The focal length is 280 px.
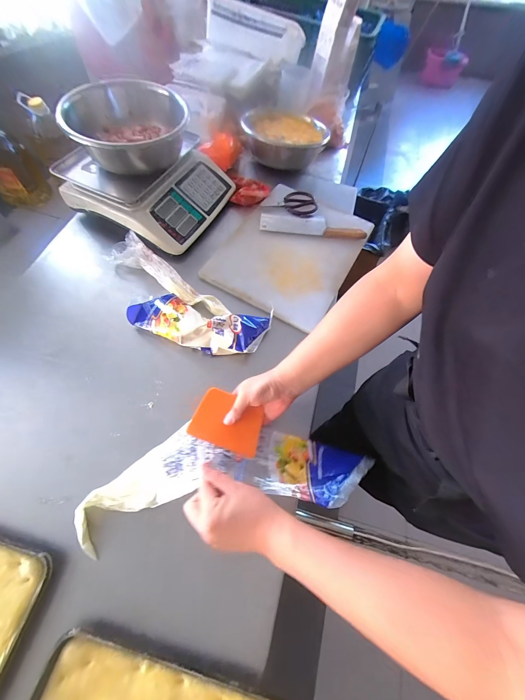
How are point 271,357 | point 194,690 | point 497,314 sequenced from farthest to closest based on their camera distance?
point 271,357 > point 194,690 > point 497,314

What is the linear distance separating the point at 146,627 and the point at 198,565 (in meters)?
0.102

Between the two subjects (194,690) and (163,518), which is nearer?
(194,690)

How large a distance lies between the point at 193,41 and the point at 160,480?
2.808m

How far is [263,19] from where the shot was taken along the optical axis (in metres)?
1.034

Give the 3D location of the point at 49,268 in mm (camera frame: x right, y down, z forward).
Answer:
(-528, -201, 681)

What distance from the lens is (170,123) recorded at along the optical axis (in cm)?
82.5

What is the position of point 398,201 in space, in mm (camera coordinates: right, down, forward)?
(956, -1040, 1933)

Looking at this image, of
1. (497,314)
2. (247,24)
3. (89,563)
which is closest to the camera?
(497,314)

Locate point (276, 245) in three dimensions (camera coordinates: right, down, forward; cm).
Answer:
(3.9, -29.2, 77.0)

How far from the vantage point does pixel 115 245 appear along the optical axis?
70.7 centimetres

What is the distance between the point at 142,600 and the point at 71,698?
0.117m

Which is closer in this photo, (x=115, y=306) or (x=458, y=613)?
(x=458, y=613)

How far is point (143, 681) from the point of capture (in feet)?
1.249

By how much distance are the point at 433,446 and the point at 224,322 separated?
42.6cm

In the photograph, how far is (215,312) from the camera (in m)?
0.654

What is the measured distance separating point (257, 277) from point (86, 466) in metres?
0.551

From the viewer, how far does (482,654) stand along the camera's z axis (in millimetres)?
221

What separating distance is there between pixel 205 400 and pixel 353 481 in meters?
0.312

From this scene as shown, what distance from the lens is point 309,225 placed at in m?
0.827

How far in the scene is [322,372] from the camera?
0.466 metres

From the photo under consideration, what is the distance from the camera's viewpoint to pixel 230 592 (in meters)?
0.460

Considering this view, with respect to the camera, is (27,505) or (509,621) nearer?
(509,621)
